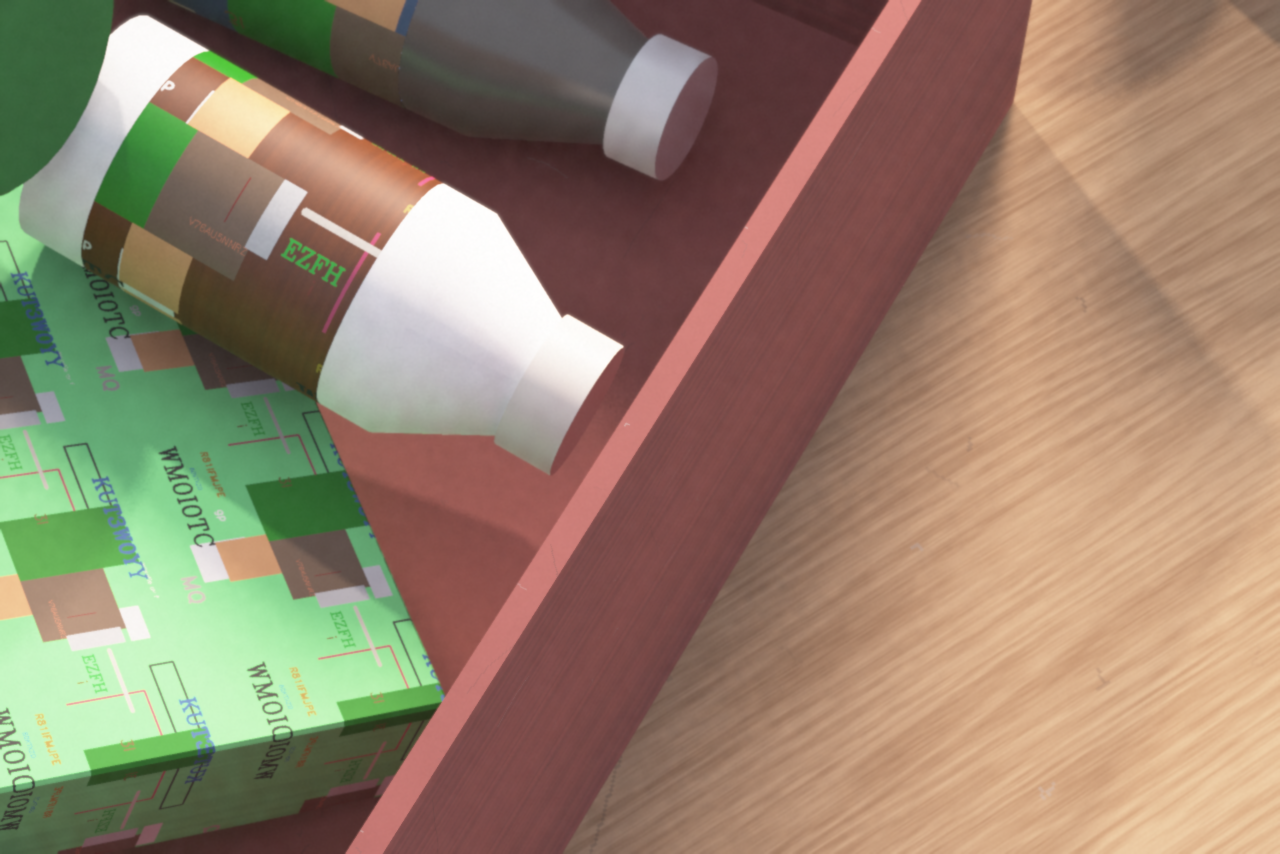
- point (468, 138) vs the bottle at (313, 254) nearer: the bottle at (313, 254)
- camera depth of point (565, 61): 29 in
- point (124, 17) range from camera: 31 in
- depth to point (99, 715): 24 in
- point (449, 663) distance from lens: 27 in
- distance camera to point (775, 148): 30 in
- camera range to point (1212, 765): 27 in
